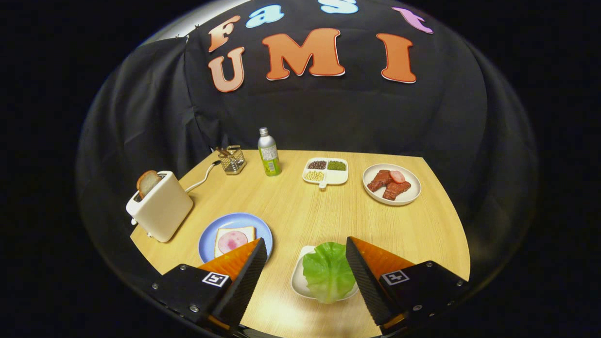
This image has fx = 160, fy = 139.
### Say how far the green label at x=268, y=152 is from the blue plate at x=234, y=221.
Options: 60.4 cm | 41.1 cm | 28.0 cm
28.0 cm

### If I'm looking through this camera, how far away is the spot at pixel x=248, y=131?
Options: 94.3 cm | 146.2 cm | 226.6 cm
94.3 cm

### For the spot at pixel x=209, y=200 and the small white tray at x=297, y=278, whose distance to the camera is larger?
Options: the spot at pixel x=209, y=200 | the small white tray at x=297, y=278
the spot at pixel x=209, y=200

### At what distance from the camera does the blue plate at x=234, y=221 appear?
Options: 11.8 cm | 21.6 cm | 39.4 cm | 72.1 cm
39.4 cm

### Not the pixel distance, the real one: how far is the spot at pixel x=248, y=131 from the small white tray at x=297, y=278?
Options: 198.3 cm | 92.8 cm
92.8 cm

